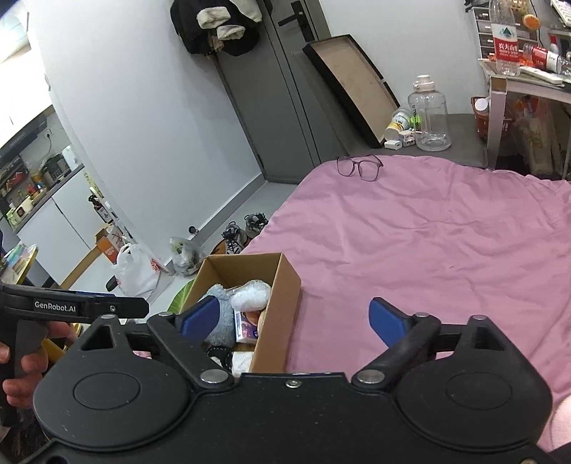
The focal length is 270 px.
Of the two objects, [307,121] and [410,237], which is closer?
[410,237]

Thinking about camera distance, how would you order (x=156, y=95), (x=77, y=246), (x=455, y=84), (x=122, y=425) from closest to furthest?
(x=122, y=425)
(x=455, y=84)
(x=156, y=95)
(x=77, y=246)

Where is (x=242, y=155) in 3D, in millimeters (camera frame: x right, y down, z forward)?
(-337, -534, 1714)

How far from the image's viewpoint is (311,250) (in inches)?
21.07

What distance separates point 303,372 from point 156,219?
127.5 centimetres

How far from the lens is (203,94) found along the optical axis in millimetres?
1370

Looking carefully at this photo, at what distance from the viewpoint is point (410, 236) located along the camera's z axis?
0.463 metres

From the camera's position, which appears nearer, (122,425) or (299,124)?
(122,425)

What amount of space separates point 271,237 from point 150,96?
115.1 centimetres

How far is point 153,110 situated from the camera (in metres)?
1.166

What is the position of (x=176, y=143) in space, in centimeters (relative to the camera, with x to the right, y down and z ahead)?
(-64.9, -51.1, 132.5)

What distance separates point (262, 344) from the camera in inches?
12.46

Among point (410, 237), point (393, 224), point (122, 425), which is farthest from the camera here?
point (393, 224)

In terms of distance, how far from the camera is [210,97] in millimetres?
1417

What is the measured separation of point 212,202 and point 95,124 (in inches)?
34.39

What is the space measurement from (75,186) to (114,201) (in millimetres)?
1192

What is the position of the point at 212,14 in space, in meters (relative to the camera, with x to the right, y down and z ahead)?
(-0.360, -0.986, 0.842)

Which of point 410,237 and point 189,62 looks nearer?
point 410,237

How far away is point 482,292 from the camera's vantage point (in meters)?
0.319

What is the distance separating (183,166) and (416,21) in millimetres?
1373

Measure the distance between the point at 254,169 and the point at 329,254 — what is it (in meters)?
1.451

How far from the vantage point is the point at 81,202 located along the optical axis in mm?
1811

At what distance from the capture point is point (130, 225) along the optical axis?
4.162ft
